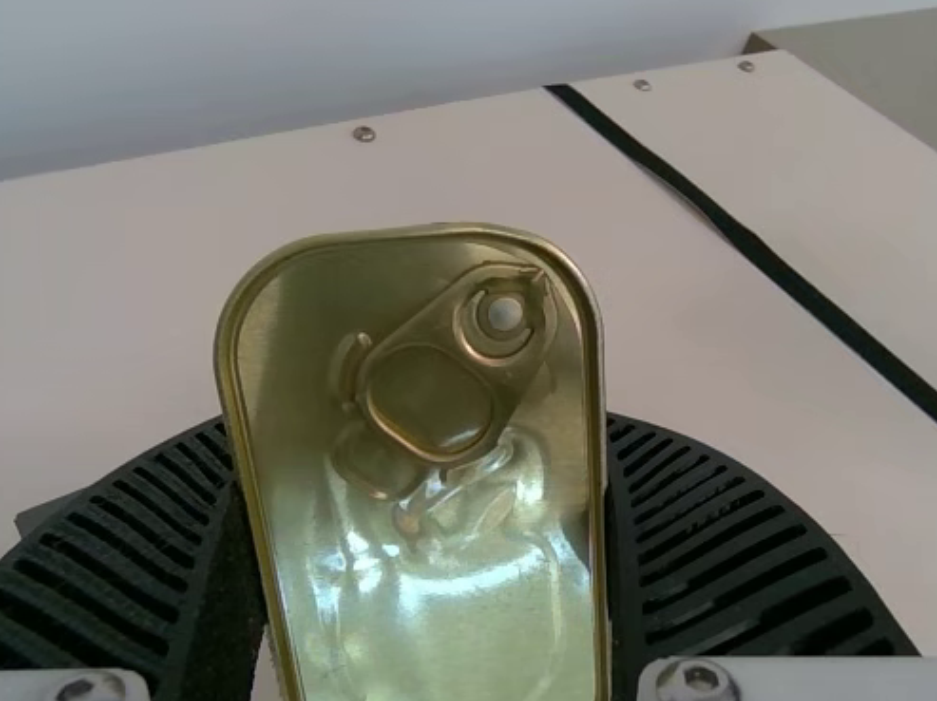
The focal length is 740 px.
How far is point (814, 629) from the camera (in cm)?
8.1
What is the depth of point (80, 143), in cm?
42.7
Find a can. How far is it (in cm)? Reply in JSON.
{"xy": [407, 373], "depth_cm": 10.6}
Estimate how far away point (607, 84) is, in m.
0.583
